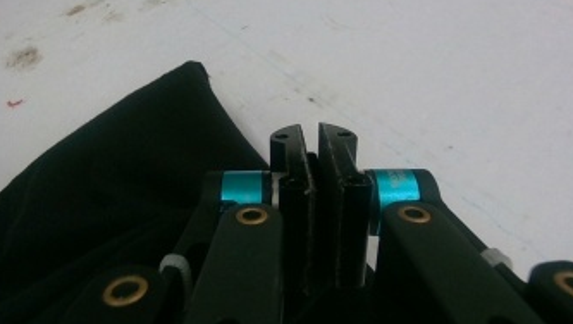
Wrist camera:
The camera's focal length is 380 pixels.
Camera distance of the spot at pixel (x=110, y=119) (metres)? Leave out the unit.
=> 0.206
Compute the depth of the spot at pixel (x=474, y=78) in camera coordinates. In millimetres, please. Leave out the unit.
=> 231
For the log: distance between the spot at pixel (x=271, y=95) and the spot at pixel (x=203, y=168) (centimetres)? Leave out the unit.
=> 6.9
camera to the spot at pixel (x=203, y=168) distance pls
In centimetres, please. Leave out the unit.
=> 19.5
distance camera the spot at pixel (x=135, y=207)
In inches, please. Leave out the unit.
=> 7.3
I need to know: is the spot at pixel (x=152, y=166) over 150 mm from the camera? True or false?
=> true
